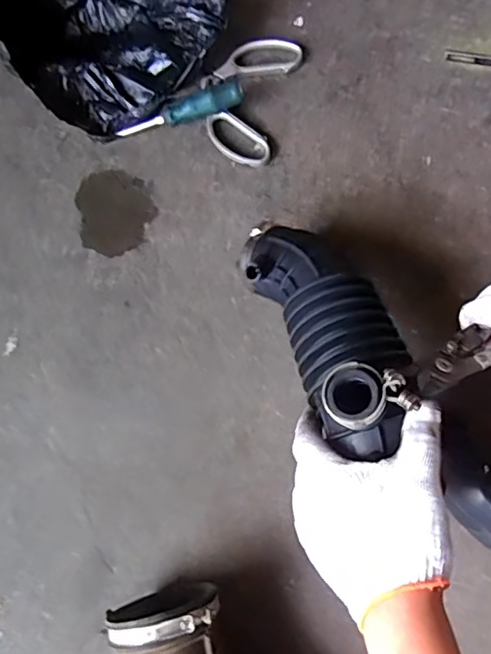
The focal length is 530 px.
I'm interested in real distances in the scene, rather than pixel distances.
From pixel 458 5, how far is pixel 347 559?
686 millimetres

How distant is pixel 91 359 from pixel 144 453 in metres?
0.117

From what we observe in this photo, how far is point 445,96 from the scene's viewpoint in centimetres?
62.9

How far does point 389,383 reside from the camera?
1.247 ft

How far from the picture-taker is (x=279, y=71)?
655mm

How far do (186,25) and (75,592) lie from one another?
63.9 centimetres

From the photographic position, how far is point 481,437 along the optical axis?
52.8 centimetres

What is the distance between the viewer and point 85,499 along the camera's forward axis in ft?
1.829

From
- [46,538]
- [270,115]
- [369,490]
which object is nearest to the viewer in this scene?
[369,490]

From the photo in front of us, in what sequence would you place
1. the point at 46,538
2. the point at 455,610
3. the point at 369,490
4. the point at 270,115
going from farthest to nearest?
the point at 270,115, the point at 46,538, the point at 455,610, the point at 369,490

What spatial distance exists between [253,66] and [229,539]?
1.793 feet

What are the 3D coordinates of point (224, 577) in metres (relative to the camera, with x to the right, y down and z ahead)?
(-0.016, 0.241, 0.520)

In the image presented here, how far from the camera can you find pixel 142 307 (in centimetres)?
60.1

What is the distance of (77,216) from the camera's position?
63.8cm

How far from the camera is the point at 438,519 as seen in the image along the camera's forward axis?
0.338m

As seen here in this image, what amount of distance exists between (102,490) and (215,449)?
12.0 cm

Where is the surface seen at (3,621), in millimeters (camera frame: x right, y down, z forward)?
(-227, 282, 540)

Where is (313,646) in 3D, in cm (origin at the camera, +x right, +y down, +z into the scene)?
(6.6, 29.7, 49.6)

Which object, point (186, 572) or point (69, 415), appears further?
point (69, 415)

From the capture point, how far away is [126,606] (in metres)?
0.506

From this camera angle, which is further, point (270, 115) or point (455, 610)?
point (270, 115)

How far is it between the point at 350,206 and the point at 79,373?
0.348m

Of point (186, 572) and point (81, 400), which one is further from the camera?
point (81, 400)
